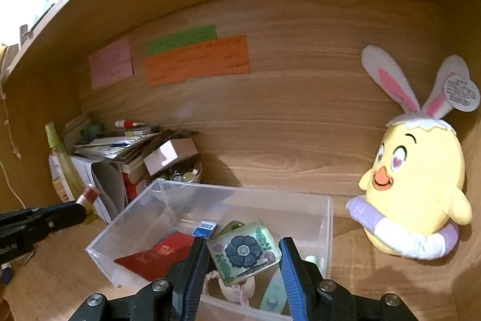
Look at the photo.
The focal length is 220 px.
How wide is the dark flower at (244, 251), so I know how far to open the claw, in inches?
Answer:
0.7 in
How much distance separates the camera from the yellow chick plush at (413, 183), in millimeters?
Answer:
I'd estimate 178 mm.
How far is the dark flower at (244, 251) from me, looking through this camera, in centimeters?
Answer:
I'd estimate 11.5 cm.
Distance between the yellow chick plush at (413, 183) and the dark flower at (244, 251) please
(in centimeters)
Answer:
About 19.1 cm, straight-line.
